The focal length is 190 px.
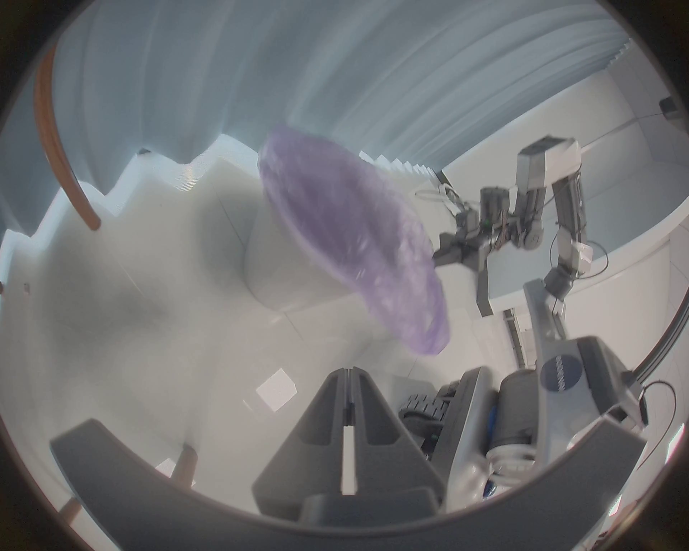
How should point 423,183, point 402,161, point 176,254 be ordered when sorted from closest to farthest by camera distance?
point 176,254
point 402,161
point 423,183

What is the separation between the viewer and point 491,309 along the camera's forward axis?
43.41 inches

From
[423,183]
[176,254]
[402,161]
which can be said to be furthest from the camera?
[423,183]

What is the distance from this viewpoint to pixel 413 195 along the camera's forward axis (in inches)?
42.21

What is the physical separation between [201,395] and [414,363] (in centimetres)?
59.4

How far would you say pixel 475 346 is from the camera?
3.119 ft

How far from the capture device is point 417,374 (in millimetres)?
566

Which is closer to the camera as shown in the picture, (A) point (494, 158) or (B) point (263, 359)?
(B) point (263, 359)

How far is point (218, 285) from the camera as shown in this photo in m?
0.300

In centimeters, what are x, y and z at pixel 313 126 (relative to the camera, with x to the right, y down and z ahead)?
(-9.7, -46.1, 47.5)

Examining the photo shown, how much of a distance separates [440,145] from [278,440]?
164.8 cm

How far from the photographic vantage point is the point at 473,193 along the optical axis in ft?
5.416

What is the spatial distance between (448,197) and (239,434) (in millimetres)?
2082

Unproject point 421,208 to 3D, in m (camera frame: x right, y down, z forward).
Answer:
(0.480, -0.424, 1.079)

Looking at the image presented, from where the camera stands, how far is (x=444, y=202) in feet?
5.122

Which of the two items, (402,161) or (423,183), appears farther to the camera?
(423,183)

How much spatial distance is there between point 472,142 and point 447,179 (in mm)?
534

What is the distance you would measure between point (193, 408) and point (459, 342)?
104.9cm

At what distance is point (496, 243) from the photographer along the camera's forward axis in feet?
0.977

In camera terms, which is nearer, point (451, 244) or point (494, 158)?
point (451, 244)

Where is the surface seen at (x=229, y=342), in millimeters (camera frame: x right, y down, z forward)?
(-199, 116, 281)

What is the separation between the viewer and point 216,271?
0.305 m

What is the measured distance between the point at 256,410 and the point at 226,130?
0.624 m
